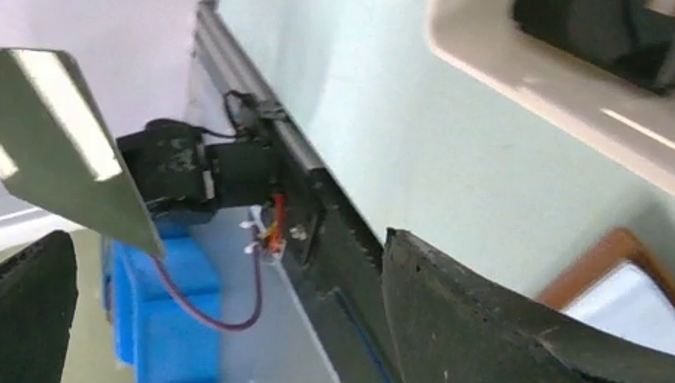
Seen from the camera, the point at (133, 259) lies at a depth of 31.6 inches.
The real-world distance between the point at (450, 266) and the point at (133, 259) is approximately 29.4 inches.
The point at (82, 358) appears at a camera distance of 56.8 inches.
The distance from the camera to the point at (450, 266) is 4.7 inches.
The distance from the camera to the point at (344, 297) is 20.2 inches.
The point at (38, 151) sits 6.8 inches from the camera.
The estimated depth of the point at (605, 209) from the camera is 11.9 inches.
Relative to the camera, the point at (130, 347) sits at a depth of 36.2 inches.
